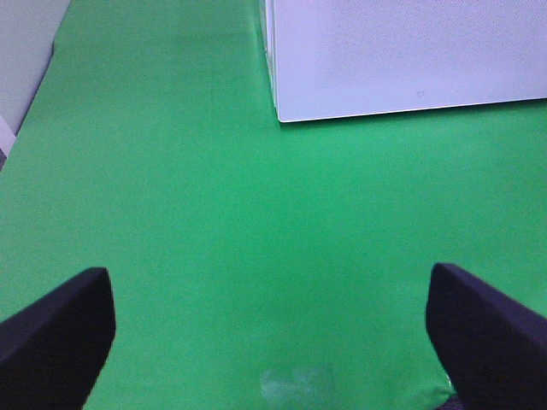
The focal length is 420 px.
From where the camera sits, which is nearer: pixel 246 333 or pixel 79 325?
pixel 79 325

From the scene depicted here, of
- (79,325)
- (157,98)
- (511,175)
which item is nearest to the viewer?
(79,325)

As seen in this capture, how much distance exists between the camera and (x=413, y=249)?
41.4cm

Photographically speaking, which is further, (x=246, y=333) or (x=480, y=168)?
(x=480, y=168)

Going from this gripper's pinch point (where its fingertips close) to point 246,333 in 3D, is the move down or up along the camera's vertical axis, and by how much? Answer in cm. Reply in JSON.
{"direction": "down", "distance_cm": 9.6}

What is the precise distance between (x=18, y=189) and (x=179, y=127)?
0.659ft

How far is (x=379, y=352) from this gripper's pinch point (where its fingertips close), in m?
0.268

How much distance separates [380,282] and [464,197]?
143mm

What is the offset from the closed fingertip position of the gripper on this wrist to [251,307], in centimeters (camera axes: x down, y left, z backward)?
(7.8, 1.8, -26.2)

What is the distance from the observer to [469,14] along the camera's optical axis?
45.2cm

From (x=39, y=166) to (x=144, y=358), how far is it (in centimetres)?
29.2

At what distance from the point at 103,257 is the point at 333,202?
24.4 cm

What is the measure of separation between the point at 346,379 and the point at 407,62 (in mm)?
344

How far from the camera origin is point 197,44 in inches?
27.10

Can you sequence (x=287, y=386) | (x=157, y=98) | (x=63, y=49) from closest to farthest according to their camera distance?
(x=287, y=386) → (x=157, y=98) → (x=63, y=49)

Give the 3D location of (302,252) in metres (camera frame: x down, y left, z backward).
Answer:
(0.066, -0.030, -0.419)

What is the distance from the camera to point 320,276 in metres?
0.400

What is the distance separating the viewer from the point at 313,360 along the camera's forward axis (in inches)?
13.72

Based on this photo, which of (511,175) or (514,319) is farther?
(511,175)

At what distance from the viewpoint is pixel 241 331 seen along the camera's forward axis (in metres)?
0.368

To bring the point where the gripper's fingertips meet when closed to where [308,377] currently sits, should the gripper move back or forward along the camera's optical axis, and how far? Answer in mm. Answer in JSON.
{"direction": "forward", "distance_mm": 219}

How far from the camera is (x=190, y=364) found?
1.158 ft

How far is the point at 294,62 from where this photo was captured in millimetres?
460

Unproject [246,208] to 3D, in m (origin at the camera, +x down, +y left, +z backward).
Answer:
(0.024, 0.028, -0.458)

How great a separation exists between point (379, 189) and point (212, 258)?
7.76 inches

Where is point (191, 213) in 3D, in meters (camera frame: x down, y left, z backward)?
(0.029, 0.087, -0.459)

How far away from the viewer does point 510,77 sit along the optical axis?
0.514 meters
